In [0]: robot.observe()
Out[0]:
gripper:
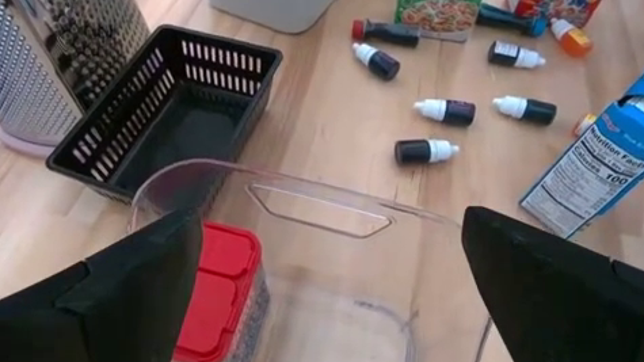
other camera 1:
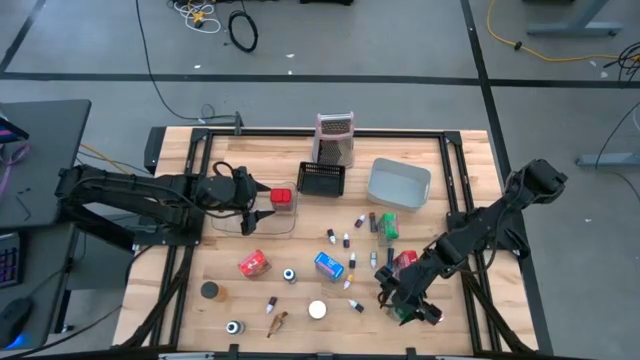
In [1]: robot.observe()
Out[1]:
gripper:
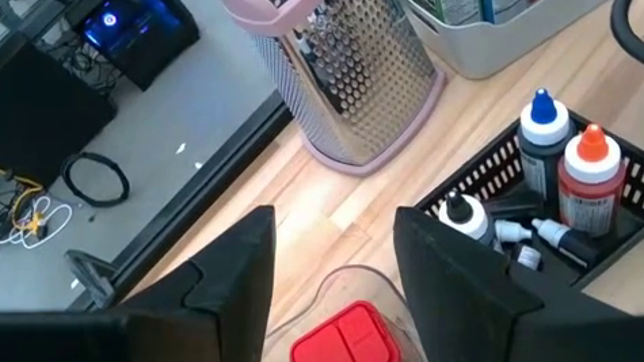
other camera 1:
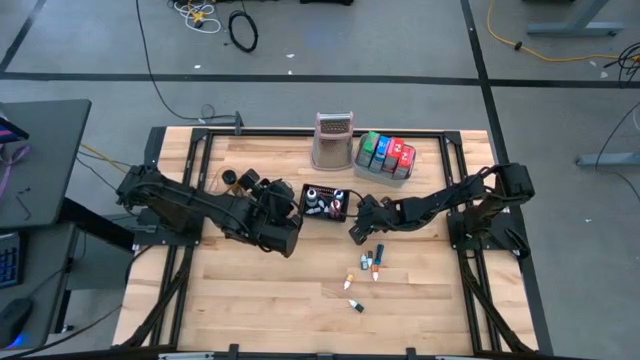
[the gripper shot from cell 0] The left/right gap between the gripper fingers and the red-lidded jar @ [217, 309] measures 5 cm left.
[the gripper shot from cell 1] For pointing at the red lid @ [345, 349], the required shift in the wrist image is down.
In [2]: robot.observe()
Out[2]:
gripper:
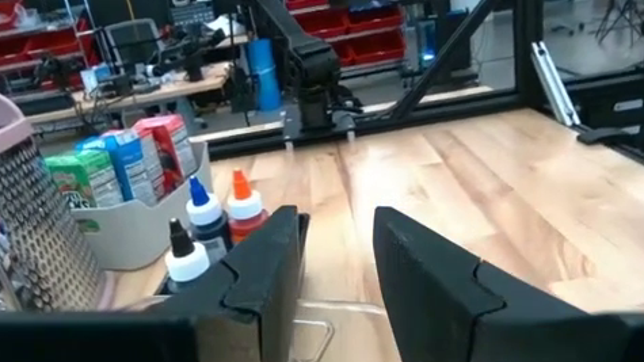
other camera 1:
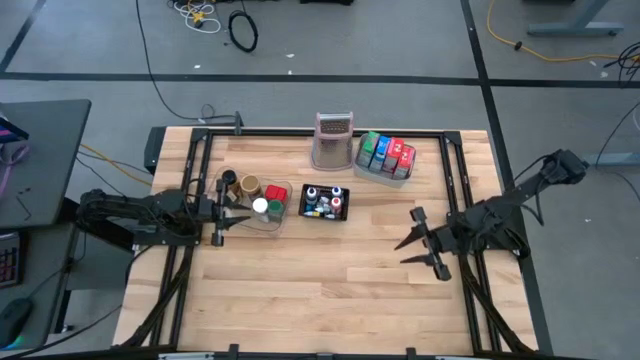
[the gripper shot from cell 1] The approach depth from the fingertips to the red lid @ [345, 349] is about 12 cm.
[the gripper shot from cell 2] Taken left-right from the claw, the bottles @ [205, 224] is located 9 cm left.
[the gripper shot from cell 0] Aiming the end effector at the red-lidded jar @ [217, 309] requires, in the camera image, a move down.
